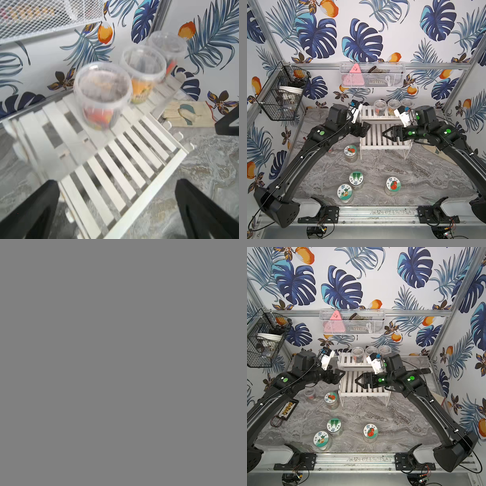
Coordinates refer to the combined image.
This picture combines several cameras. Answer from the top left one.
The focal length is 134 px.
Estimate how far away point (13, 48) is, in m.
0.37
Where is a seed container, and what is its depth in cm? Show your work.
Position in the image: (102, 95)
Edges: (74, 81), (125, 107)
Size in pixels = √((125 − 74)² + (107 − 81)²) = 57 px
Real size ≈ 6.1 cm
Depth = focal length × real size ÷ size in pixels = 134 × 6.1 ÷ 57 = 14.3 cm
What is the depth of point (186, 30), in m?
0.62
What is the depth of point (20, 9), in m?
0.23
